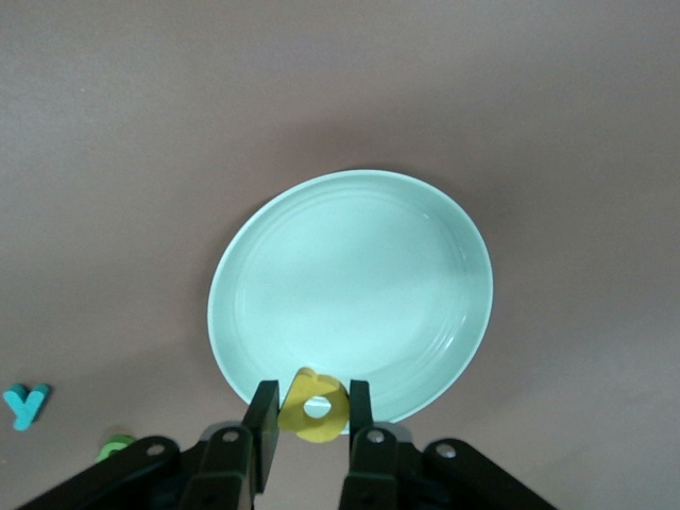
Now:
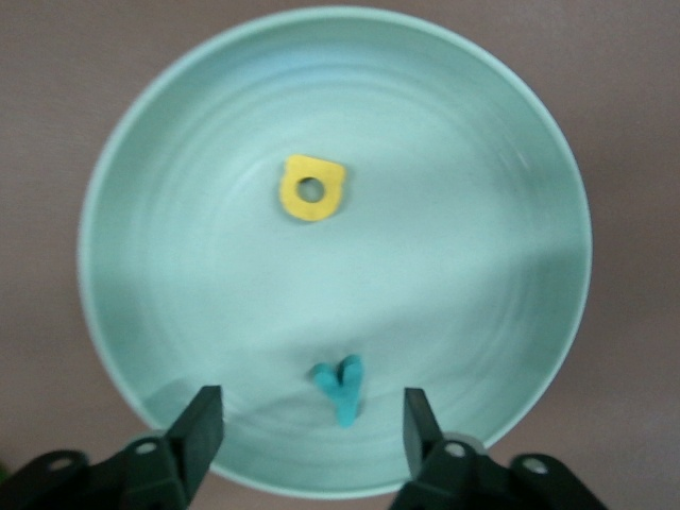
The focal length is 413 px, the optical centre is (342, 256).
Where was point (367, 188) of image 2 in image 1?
[366, 253]
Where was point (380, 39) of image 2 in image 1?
[374, 179]
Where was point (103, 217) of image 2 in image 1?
[218, 290]
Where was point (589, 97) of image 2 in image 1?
[491, 190]
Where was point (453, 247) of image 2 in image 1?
[417, 282]
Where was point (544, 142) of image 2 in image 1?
[466, 227]
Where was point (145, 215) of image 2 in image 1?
[237, 283]
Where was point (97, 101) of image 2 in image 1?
[199, 214]
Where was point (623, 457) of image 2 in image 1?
[520, 390]
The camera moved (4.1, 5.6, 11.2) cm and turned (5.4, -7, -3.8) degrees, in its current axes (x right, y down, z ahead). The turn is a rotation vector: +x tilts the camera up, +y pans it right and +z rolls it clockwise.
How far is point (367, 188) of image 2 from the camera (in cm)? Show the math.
In image 1: (366, 253)
Lens distortion: small
Without the rotation = (366, 253) rotated by (-5.4, 7, 3.8) degrees = (416, 296)
Disparity in y = 296 - 188 = 108 px
Pixels from centre = 296 - 256 = 40 px
Depth = (focal length * move down - pixels from centre * move ahead) / disparity = (413 * 5.6 - 40 * 11.2) / 108 = (2312.8 - 448) / 108 = 1864.8 / 108 = 17.3 cm
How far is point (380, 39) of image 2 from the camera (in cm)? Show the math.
In image 1: (374, 179)
Lens distortion: small
Without the rotation = (374, 179) rotated by (-5.4, 7, 3.8) degrees = (429, 222)
Disparity in y = 222 - 39 = 183 px
Pixels from centre = 222 - 256 = -34 px
Depth = (focal length * move down - pixels from centre * move ahead) / disparity = (413 * 5.6 - (-34) * 11.2) / 183 = (2312.8 - (-380.8)) / 183 = 2693.6 / 183 = 14.7 cm
